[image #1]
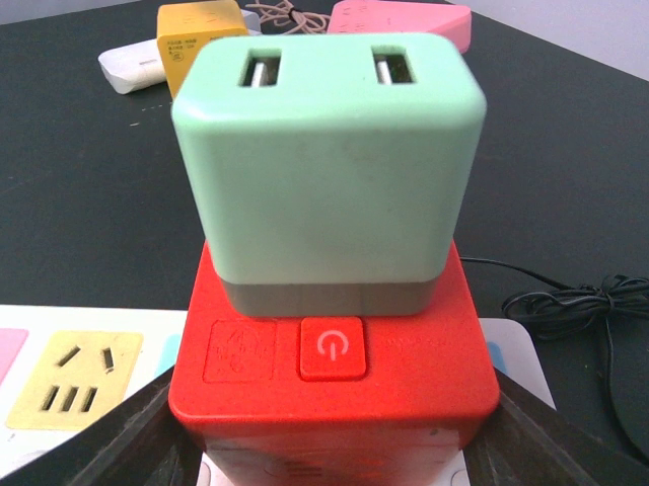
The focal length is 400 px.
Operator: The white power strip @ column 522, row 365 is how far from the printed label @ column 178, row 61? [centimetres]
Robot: 26.6
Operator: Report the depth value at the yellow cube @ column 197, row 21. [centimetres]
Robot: 26.6
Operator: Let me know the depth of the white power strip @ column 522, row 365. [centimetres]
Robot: 13.6
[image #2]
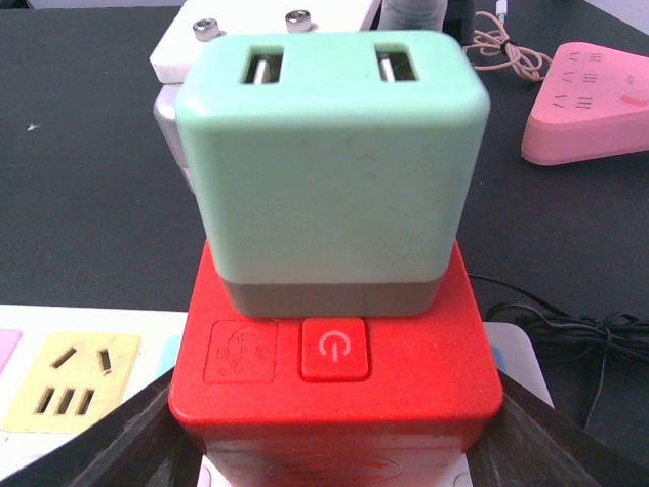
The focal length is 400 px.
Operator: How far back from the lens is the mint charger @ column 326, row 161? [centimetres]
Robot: 5.2
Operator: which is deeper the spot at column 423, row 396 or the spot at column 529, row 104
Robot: spot at column 529, row 104
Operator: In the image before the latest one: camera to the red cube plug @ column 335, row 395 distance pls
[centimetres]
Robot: 6.8
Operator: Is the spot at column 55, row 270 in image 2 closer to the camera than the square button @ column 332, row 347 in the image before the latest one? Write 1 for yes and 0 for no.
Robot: 0
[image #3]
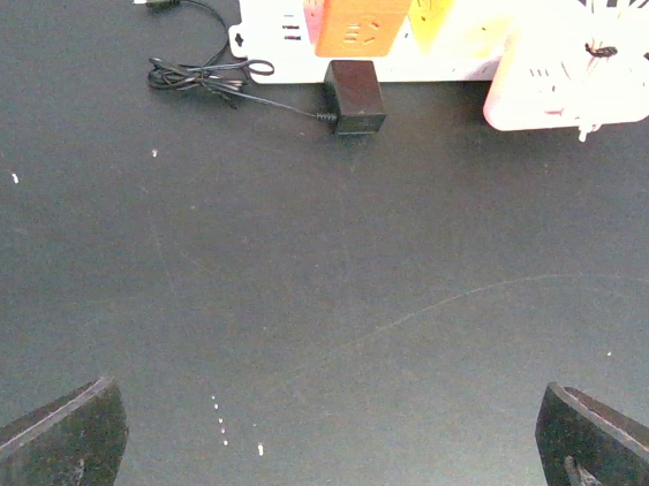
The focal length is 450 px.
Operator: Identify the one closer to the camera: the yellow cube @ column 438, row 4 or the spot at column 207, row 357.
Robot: spot at column 207, row 357
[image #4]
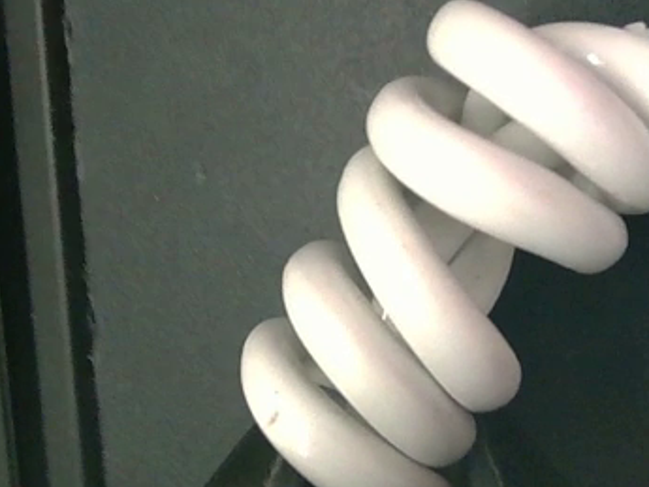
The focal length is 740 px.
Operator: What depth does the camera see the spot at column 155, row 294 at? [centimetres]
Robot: 12.8
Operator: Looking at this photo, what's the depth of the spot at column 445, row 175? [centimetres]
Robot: 7.3
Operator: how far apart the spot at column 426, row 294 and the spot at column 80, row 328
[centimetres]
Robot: 8.4
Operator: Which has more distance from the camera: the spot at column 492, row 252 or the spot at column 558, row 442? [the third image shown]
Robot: spot at column 492, row 252
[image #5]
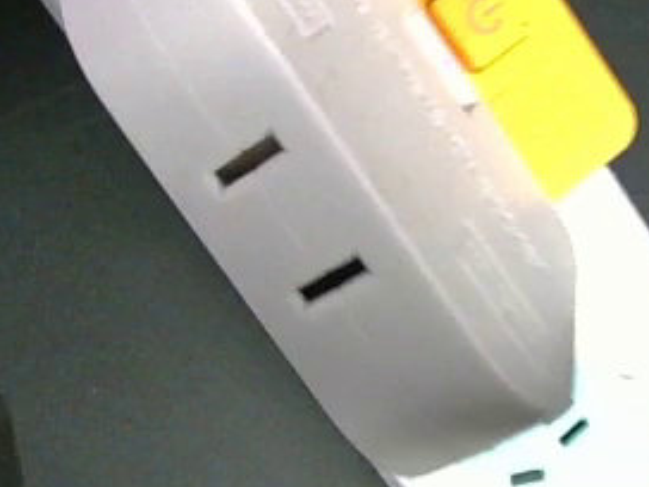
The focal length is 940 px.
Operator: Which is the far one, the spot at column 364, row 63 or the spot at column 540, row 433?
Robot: spot at column 540, row 433
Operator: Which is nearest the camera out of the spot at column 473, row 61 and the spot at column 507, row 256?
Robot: spot at column 507, row 256
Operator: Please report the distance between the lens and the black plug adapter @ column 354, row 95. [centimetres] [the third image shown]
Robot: 32.6
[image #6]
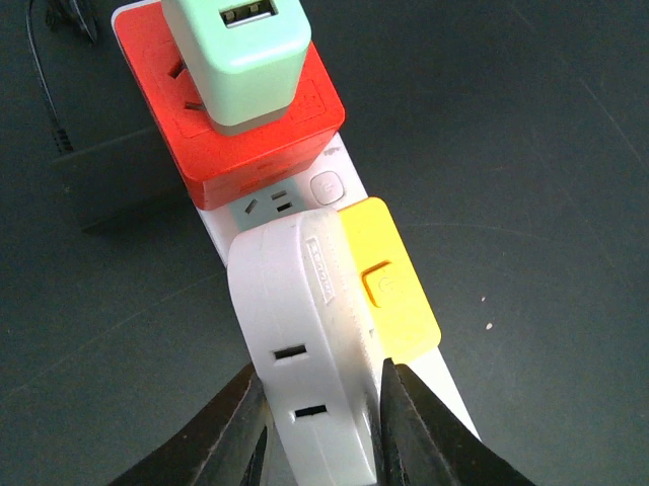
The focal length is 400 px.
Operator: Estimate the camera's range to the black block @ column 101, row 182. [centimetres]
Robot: 18.3
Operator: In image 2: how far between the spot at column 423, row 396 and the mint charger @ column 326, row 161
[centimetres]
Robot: 4.4
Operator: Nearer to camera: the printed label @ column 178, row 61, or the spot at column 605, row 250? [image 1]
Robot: spot at column 605, row 250
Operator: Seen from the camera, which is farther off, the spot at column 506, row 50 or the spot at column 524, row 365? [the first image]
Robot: spot at column 506, row 50
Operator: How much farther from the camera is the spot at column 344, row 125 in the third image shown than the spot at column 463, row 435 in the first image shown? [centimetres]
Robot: 26.0
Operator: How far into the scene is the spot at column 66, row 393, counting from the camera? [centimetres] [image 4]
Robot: 14.2
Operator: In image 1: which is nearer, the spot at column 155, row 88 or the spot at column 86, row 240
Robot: spot at column 86, row 240
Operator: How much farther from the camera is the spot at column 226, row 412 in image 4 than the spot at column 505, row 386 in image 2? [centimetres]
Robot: 5.3
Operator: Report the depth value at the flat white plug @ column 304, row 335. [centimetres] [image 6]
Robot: 8.0
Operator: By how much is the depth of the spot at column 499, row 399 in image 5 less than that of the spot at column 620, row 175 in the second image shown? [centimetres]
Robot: 17.3
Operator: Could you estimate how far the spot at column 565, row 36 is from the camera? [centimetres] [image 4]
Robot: 7.7
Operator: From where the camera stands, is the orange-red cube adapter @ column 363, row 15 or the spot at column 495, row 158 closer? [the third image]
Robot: orange-red cube adapter @ column 363, row 15
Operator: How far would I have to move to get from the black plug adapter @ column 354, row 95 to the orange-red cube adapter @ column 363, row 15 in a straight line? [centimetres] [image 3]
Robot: 5.2
